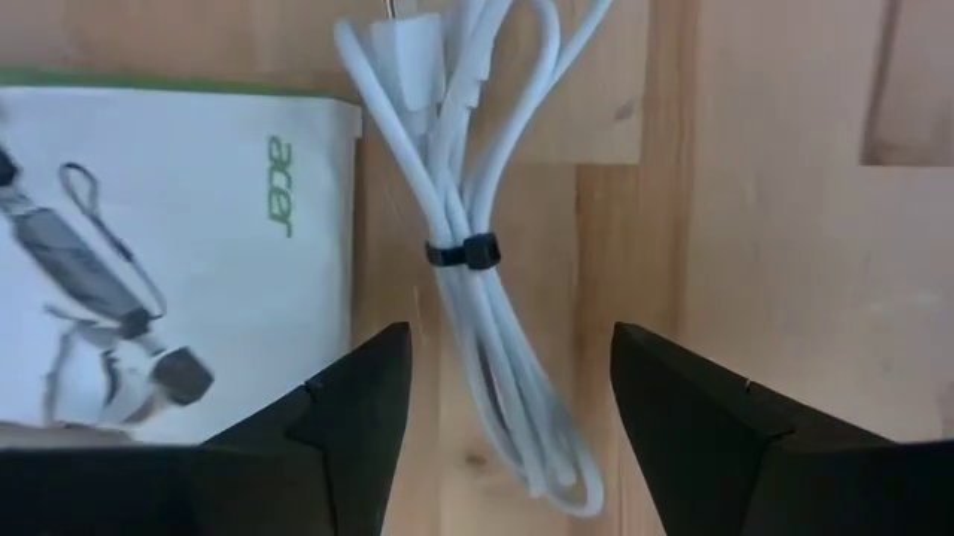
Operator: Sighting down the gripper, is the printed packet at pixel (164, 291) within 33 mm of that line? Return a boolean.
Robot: false
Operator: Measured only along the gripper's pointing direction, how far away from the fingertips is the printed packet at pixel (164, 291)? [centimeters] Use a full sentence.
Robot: Depth-wise, along the approach, the printed packet at pixel (164, 291) lies in front of the fingers by 0.5 cm.
